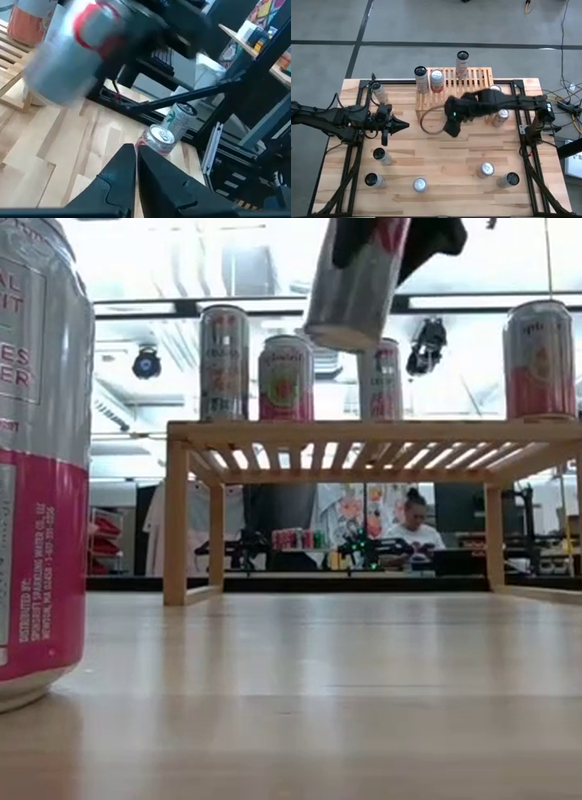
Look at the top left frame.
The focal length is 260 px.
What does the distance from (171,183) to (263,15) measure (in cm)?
402.9

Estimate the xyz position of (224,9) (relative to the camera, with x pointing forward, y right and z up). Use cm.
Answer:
(417.3, 122.0, 156.0)

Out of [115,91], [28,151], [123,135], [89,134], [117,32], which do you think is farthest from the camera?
[115,91]

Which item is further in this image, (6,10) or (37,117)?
(6,10)

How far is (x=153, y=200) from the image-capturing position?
0.078 m

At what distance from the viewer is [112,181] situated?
7.0cm

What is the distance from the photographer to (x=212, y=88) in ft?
2.340

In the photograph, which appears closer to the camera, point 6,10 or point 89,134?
point 89,134

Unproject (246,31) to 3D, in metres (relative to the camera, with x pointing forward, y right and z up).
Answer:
(3.383, 1.255, 0.975)

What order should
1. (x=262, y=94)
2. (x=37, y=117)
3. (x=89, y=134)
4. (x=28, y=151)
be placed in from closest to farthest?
(x=28, y=151)
(x=37, y=117)
(x=89, y=134)
(x=262, y=94)

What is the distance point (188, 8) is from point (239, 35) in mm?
3539

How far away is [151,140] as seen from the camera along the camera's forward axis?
49.0cm

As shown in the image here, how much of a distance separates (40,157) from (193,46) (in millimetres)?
365

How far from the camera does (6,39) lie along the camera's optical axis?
40.6 centimetres

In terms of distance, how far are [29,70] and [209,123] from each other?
615mm

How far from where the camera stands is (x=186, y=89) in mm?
1046

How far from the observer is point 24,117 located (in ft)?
1.721

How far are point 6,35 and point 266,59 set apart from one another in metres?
0.612

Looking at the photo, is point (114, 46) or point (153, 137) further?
point (153, 137)

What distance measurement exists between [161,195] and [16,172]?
41.7cm

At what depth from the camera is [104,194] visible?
0.205ft

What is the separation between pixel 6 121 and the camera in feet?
1.605

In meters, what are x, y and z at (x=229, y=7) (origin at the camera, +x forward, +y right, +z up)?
(4.107, 1.271, 1.557)
